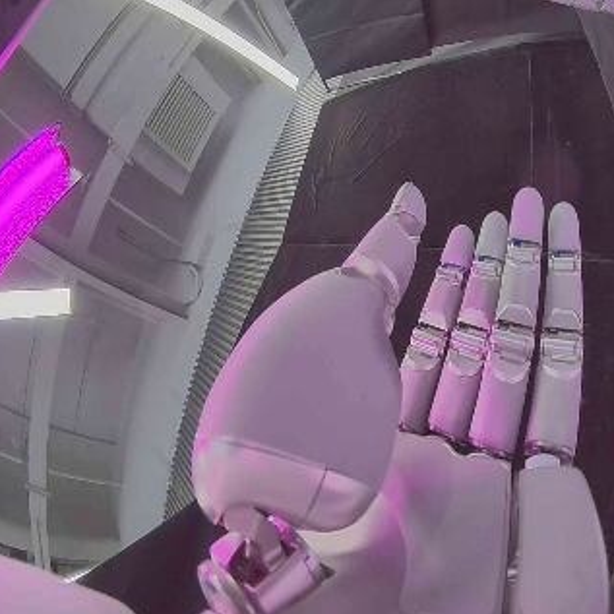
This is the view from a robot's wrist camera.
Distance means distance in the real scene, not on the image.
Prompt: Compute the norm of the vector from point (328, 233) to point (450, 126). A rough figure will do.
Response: 0.6m

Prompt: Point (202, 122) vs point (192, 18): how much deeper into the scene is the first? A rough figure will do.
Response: 0.8m

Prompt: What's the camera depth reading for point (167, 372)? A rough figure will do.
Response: 1.7m

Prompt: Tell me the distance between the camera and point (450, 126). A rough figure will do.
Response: 0.7m

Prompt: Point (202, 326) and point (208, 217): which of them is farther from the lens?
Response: point (208, 217)

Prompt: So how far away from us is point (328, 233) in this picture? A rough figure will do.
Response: 1.0m

